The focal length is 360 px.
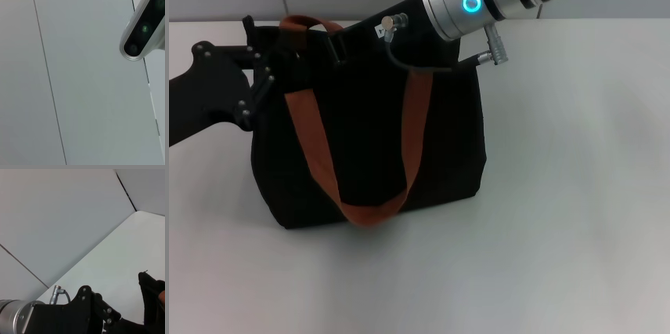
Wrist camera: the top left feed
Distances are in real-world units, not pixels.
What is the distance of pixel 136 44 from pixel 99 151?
53.8cm

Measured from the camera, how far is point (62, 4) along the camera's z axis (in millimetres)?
715

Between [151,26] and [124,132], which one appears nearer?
[151,26]

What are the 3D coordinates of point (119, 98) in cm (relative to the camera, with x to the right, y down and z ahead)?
(8.6, 3.7, 82.9)

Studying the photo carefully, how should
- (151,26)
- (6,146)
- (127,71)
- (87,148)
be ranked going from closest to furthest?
(151,26), (6,146), (87,148), (127,71)

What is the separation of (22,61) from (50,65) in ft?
0.23

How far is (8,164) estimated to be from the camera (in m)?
0.55

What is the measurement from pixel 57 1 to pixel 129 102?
302 mm

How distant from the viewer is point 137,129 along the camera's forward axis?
0.87 metres

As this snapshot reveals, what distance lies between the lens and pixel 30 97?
24.10 inches

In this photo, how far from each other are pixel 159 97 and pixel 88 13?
0.30 metres

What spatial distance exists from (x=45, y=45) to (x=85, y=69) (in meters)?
0.12

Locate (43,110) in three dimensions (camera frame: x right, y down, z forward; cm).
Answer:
(-7.0, 5.1, 63.0)

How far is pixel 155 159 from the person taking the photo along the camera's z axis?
0.91m

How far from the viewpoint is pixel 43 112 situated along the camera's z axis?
630mm

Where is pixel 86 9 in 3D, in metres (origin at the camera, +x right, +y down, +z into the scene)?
(0.008, -0.155, 0.772)

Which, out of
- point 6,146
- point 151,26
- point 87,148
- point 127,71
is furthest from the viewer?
point 127,71

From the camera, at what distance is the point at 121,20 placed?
875 mm

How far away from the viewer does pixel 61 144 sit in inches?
25.69

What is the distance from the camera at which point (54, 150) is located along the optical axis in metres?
0.64

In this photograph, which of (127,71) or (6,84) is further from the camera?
(127,71)

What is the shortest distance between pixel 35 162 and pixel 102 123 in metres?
0.21

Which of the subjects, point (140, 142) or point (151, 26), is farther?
point (140, 142)
